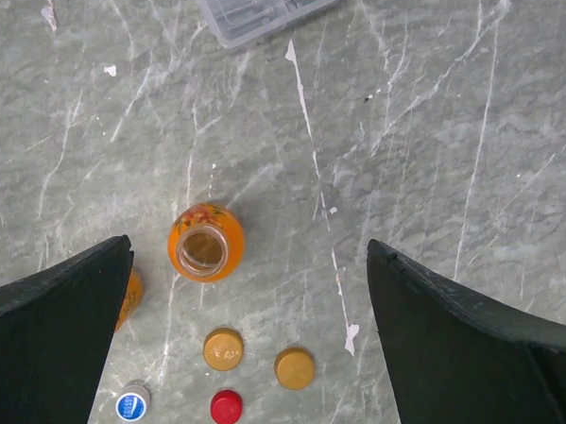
Given the gold-orange cap at (222, 341) and the orange bottle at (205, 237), the object more distant from the gripper's fingertips is the gold-orange cap.
To avoid the red cap at (228, 402), the gripper should sidestep right.
The vertical direction in the picture that takes the red cap at (228, 402) to the orange bottle is up.
